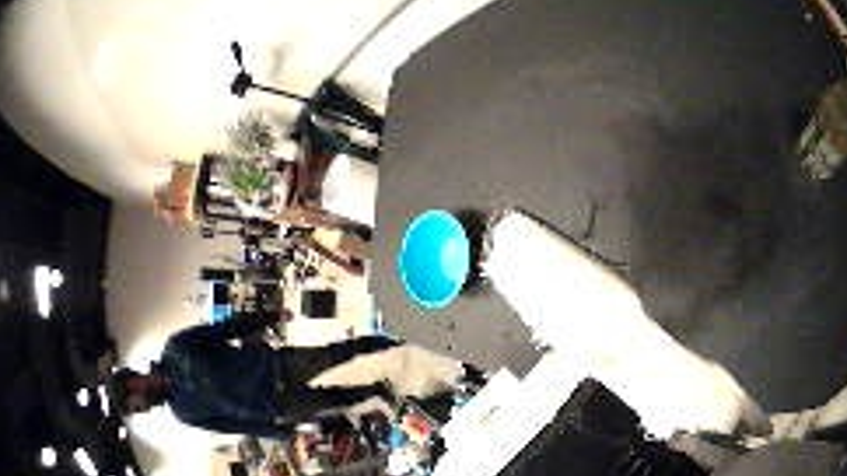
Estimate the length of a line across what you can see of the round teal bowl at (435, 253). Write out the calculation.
True span ≈ 14.4 cm
Opposite edges: (400, 247), (466, 269)
Span in the image = √((466 − 400)² + (269 − 247)²) = 70 px
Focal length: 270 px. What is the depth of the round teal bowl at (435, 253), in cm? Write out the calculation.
Distance = focal length × true span ÷ span in the image = 270 × 14.4 ÷ 70 = 55.5 cm
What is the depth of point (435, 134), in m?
0.655
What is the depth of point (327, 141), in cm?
131.5
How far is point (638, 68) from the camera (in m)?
0.321
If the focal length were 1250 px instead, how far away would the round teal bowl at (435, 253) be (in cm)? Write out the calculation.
Distance = focal length × true span ÷ span in the image = 1250 × 14.4 ÷ 70 = 257.1 cm
